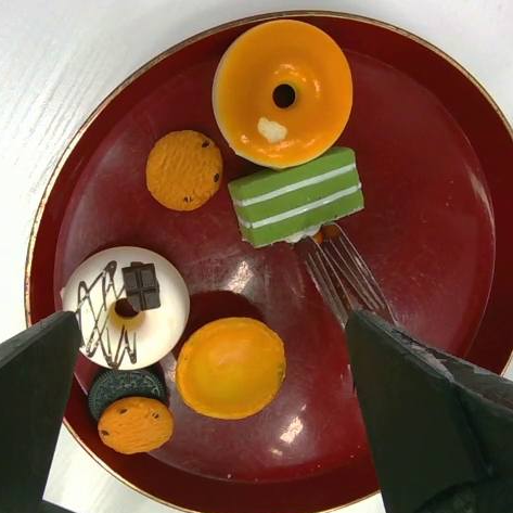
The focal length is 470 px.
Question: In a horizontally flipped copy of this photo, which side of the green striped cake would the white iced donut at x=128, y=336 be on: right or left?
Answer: right

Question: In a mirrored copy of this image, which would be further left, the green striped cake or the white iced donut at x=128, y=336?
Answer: the green striped cake

